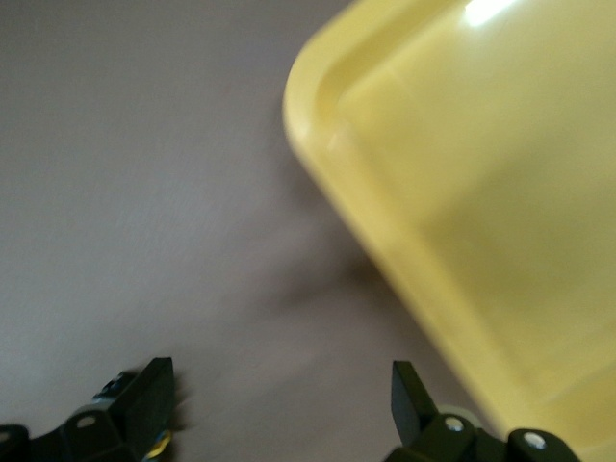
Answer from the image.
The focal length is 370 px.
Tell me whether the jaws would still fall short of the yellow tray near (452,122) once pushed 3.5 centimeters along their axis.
yes
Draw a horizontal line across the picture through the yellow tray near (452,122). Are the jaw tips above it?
no
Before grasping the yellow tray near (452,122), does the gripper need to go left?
no
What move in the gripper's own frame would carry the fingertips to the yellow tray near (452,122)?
right 8.8 centimeters, up 11.4 centimeters, forward 4.9 centimeters
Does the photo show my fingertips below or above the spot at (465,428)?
above
